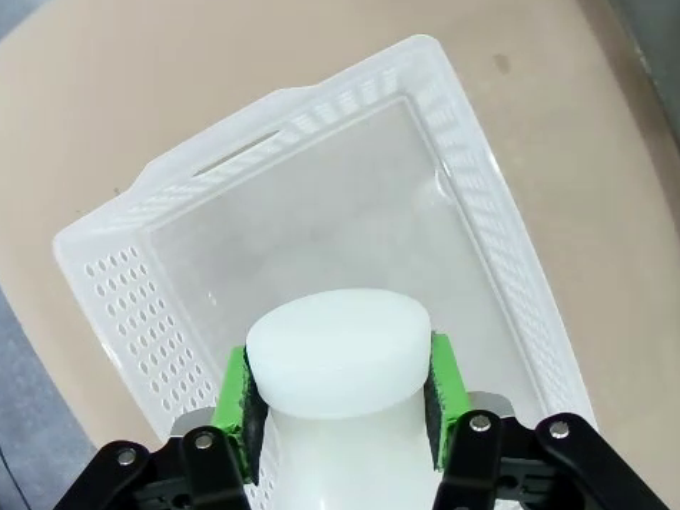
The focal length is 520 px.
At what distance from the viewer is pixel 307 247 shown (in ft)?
0.992

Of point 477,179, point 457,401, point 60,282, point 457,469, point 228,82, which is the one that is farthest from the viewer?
point 60,282

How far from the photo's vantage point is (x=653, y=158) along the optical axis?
0.921 feet

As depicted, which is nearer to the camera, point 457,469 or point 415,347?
point 457,469

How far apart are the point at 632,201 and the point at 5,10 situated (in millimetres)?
1478

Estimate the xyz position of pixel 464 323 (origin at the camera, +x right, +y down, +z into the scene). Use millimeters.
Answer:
(76, 42, 307)

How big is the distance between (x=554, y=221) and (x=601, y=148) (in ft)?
0.177

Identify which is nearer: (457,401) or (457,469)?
(457,469)

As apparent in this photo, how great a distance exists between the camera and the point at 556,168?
0.935 feet

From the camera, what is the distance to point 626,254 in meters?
0.293

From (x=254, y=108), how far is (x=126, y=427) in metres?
0.253

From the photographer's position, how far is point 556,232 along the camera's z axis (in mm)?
293

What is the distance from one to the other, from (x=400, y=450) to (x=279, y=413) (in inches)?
1.30

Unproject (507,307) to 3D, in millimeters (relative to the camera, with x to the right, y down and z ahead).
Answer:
(101, 32, 300)

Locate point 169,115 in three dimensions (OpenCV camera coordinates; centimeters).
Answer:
(-10.2, -8.3, 29.0)

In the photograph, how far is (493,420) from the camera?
10.7 cm

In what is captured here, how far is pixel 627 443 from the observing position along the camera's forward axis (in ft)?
1.048

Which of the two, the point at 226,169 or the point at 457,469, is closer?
the point at 457,469

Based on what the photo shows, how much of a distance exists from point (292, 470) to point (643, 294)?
267 millimetres

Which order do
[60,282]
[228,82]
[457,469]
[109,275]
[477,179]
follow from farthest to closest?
[60,282]
[228,82]
[109,275]
[477,179]
[457,469]

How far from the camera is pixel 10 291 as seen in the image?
32.2 cm

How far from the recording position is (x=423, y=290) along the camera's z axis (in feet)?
0.997

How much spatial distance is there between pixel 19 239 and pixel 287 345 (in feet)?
0.911
